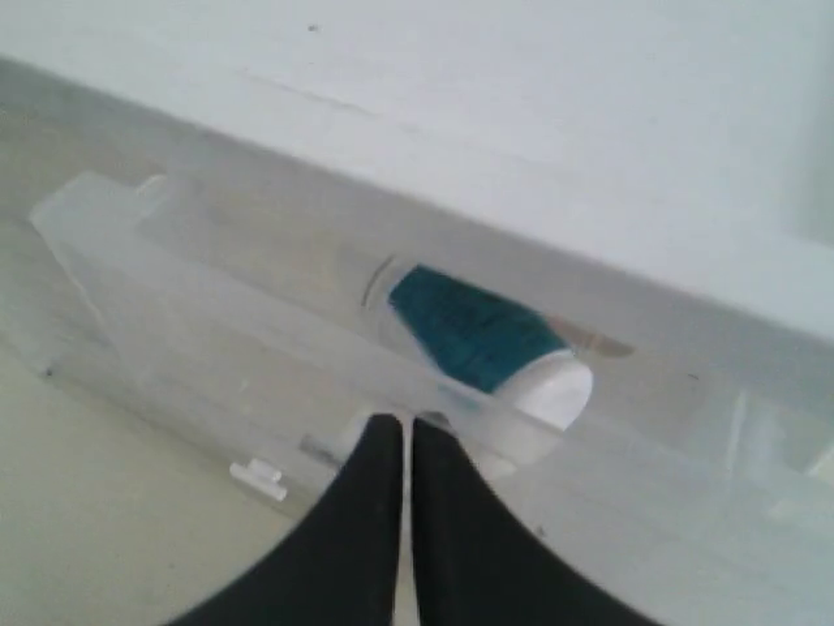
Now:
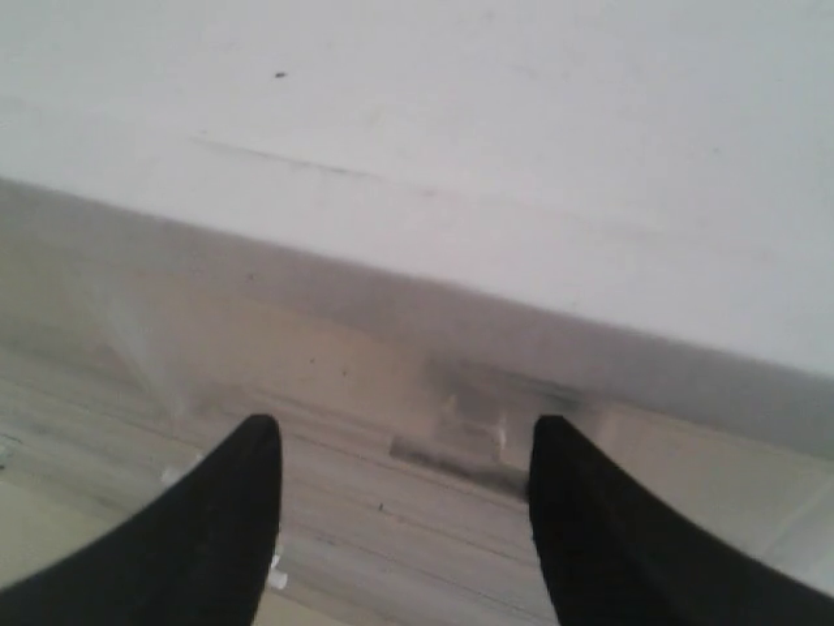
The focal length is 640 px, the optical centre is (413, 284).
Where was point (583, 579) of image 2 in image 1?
on the gripper
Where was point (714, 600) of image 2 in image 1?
on the gripper
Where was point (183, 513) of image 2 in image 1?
on the gripper
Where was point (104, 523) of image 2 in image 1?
[153, 433]
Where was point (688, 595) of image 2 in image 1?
on the gripper
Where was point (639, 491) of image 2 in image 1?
on the gripper
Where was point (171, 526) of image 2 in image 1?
on the gripper
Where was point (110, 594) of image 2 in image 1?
on the gripper
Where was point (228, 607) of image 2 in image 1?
on the gripper
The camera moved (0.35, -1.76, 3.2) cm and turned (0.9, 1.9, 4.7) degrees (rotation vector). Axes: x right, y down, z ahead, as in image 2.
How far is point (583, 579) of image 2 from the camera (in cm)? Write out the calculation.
In image 1: it moves with the camera, so can't triangulate
Depth by eye ≈ 9.2 cm
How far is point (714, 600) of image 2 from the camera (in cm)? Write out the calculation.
In image 1: it moves with the camera, so can't triangulate
Depth by eye ≈ 6.4 cm
